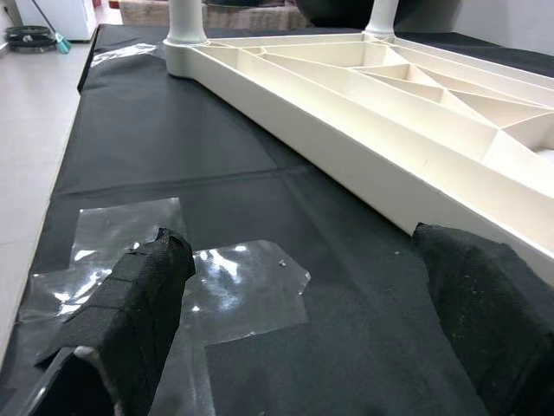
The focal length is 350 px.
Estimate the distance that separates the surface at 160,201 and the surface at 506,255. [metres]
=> It comes to 0.188 meters.
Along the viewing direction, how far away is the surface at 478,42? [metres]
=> Approximately 0.842 meters.
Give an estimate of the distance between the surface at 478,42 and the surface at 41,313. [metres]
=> About 0.996 meters.
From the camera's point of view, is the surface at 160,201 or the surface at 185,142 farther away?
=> The surface at 185,142 is the farther one.
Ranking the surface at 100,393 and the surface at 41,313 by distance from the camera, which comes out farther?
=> It's the surface at 41,313.
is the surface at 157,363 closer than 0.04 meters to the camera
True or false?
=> false
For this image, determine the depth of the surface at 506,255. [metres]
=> The depth is 0.075 meters.
